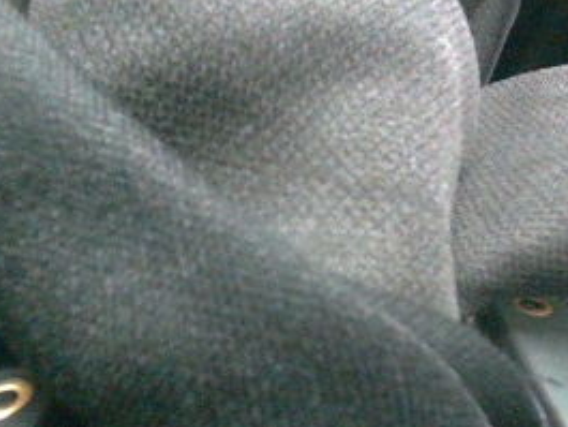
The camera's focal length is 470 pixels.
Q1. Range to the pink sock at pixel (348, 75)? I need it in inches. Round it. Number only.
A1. Not in this picture

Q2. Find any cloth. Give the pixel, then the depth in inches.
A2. (262, 192), 3 inches

